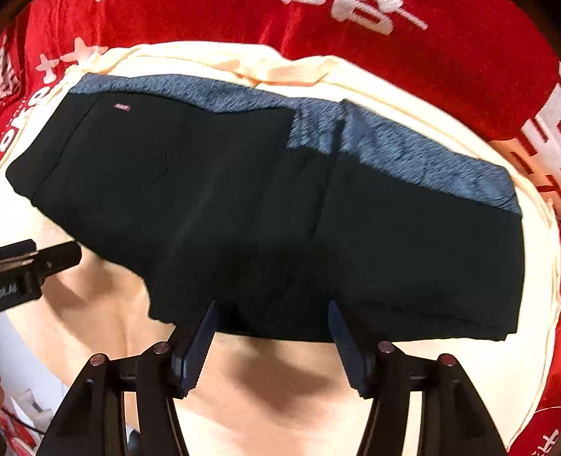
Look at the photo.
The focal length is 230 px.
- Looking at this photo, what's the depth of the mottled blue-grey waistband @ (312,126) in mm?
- About 159 millimeters.
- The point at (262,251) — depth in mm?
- About 126 millimeters.
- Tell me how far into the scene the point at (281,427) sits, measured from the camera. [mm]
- About 121 millimeters.
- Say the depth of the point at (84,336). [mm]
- About 137 millimeters.
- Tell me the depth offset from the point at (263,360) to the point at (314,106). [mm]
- About 29 millimeters.
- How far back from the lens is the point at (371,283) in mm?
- About 107 millimeters.
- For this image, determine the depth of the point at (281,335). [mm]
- About 116 millimeters.
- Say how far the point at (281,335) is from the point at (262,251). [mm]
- About 48 millimeters.
